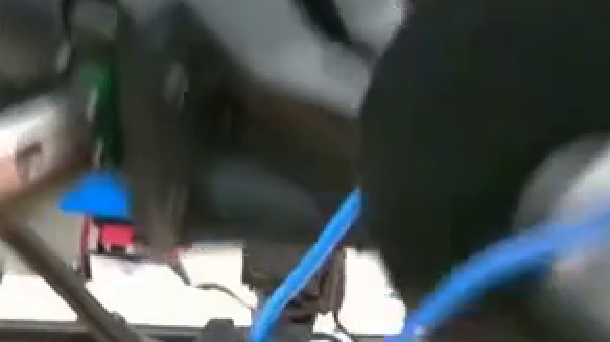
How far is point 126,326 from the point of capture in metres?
0.54

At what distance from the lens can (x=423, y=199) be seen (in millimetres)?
107

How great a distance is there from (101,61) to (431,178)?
0.06 meters

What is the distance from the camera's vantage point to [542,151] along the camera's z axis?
0.324ft

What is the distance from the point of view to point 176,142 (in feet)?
0.37

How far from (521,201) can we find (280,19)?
0.150 ft

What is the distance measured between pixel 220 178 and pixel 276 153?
1.2 cm

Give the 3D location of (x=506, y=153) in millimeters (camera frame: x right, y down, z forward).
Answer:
(27, -2, 100)

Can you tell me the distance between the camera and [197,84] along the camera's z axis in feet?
0.37

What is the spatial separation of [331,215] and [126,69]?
4.4 cm

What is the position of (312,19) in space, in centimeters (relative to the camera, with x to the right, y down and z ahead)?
(0.1, -2.8, 13.0)

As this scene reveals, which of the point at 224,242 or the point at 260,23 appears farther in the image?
the point at 224,242

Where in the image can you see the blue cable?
(291,280)

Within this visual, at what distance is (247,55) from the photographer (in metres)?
0.11

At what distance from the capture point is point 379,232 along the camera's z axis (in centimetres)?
11.1

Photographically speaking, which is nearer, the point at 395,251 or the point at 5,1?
the point at 395,251

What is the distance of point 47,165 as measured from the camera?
0.12 m
